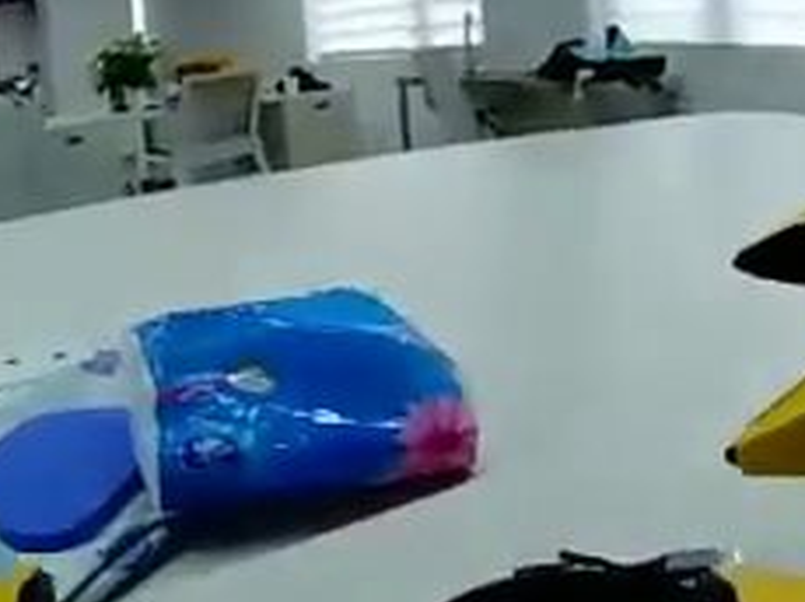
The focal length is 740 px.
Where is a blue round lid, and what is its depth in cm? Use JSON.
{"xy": [50, 484], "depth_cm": 27.6}
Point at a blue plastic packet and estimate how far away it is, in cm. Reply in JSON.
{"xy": [309, 397], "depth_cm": 29.1}
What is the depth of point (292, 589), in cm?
23.9
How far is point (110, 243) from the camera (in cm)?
78.0
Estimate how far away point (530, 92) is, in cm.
276.4
